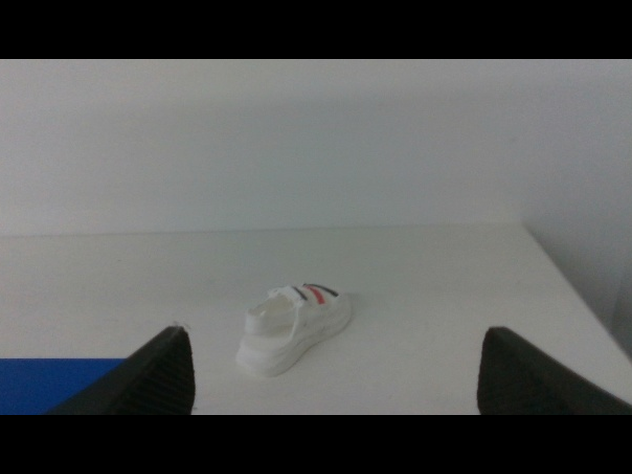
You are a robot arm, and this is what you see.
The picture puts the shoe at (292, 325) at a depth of 17 inches.
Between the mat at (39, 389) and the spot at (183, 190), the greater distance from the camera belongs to the spot at (183, 190).
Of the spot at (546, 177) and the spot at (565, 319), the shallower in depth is the spot at (565, 319).
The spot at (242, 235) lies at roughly 25 inches from the camera.
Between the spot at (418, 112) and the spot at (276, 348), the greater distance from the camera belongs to the spot at (418, 112).
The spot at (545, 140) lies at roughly 24 inches from the camera.
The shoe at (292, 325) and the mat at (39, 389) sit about 8 inches from each other.
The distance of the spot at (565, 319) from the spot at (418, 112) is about 12 inches.
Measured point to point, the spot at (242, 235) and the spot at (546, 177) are 16 inches apart.
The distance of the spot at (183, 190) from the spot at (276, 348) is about 13 inches.
